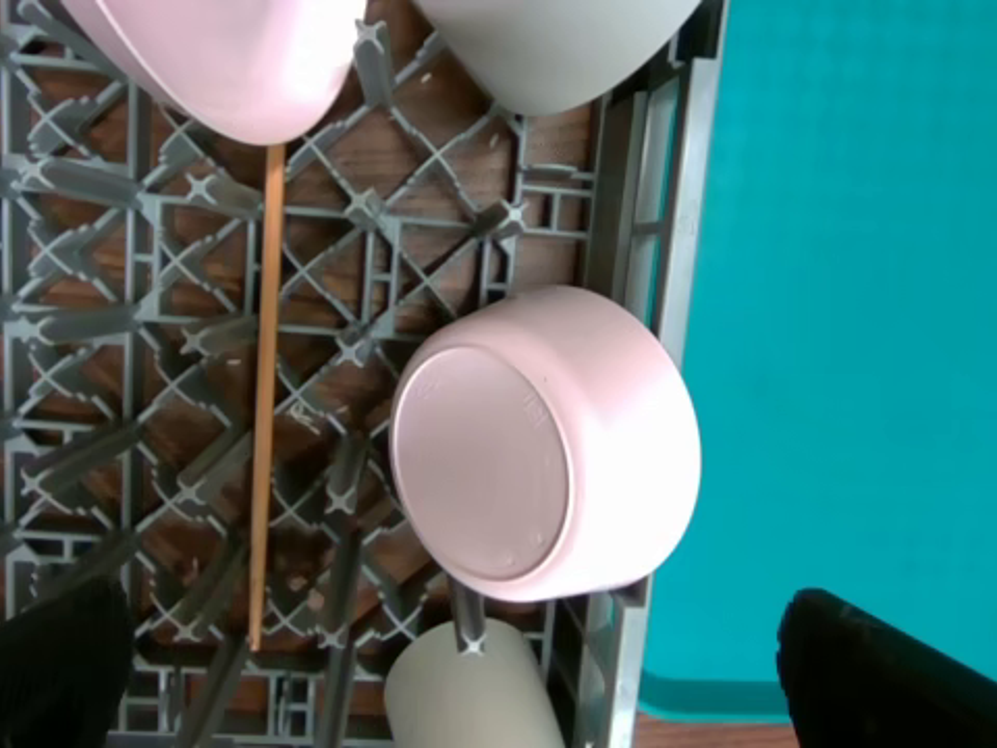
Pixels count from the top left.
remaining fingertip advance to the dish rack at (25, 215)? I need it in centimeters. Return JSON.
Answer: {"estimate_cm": 22}
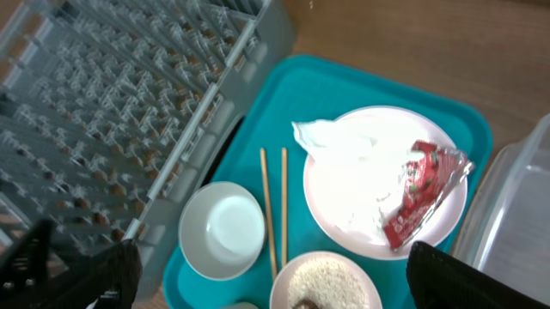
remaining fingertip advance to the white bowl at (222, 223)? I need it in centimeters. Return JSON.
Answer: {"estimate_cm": 25}
